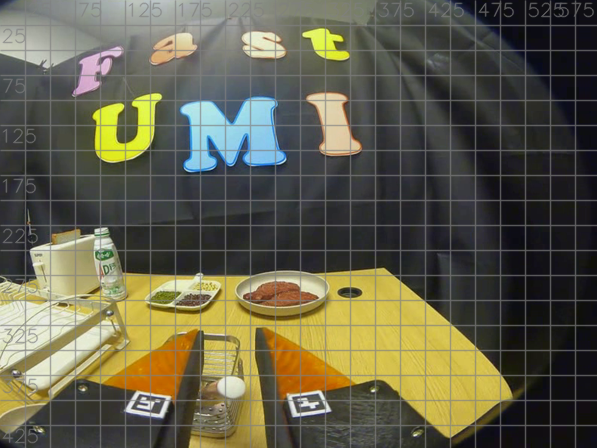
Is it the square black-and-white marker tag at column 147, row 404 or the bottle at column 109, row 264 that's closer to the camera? the square black-and-white marker tag
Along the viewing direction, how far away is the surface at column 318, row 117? 82.5 centimeters
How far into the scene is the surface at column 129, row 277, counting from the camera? 59.9 centimeters
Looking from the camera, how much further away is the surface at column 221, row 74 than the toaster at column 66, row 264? 38.0 centimeters
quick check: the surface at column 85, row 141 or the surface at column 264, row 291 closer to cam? the surface at column 264, row 291
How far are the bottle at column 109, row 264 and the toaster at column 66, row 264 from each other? 11.5 centimeters
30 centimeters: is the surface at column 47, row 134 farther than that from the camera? yes
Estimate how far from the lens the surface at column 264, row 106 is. 78.7 centimeters
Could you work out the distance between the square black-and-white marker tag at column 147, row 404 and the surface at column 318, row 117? 93.8 centimeters
